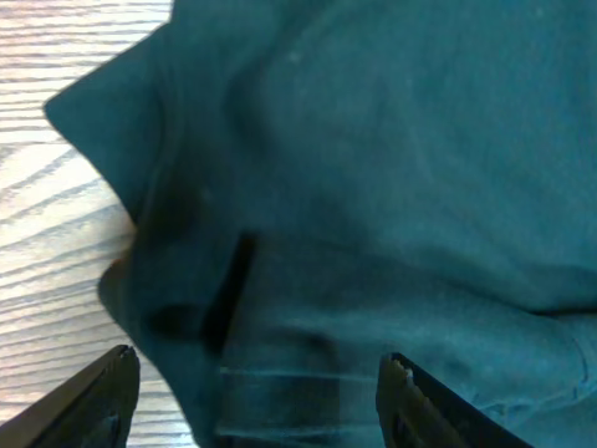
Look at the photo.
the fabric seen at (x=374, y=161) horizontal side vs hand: Right.
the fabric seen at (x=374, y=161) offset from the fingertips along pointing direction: 0.116 metres.
